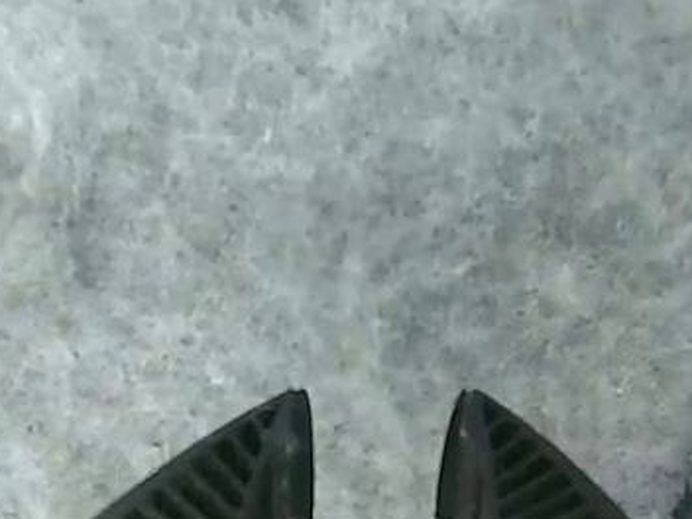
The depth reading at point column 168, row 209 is 13.9 cm.
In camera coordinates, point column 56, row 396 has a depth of 14.5 cm.
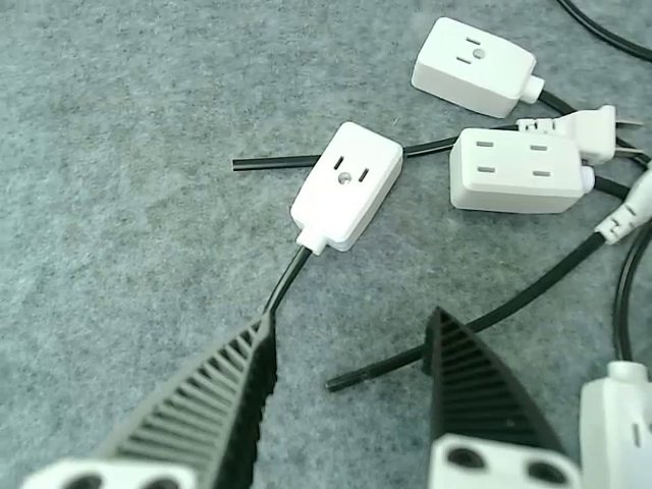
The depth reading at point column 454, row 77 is 20.2 cm.
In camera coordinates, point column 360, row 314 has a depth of 18.9 cm.
